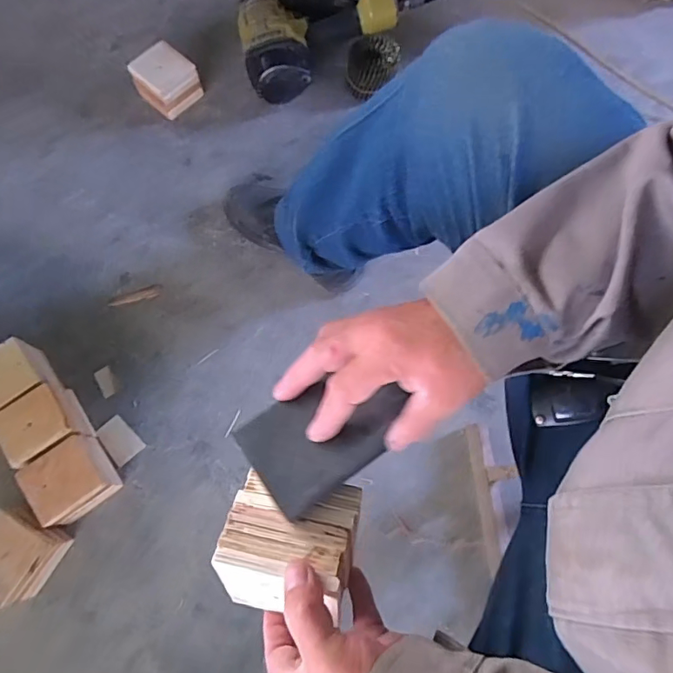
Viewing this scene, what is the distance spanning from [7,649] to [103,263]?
0.60 metres

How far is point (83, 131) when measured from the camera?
0.95 m

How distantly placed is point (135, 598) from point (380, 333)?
0.64 metres

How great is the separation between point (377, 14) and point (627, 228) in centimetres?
80.8

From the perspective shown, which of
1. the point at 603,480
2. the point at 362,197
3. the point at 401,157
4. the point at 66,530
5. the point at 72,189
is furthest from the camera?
the point at 72,189

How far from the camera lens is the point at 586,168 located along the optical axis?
1.115ft

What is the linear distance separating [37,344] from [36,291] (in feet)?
0.32

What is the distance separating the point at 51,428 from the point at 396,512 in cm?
51.8

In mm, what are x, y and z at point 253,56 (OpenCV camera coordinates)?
(-147, -495, 881)

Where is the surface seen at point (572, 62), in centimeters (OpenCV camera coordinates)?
(17.8, -20.7, 37.6)

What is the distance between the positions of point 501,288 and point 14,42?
1.13 metres

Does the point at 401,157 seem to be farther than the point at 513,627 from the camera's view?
Yes

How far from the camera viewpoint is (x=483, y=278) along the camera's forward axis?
0.32m

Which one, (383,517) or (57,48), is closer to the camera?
(383,517)

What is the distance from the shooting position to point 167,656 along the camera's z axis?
70.0 centimetres

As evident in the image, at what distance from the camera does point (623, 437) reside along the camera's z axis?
0.23 m

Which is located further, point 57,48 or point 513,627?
point 57,48

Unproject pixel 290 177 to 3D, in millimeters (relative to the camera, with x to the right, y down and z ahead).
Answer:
(-83, -289, 908)

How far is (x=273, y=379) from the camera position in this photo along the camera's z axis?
789mm

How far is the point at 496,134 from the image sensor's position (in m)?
0.38

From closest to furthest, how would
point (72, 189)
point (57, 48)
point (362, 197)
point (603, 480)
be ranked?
point (603, 480) < point (362, 197) < point (72, 189) < point (57, 48)

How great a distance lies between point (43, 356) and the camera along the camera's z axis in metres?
0.80

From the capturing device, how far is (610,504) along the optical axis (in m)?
0.23
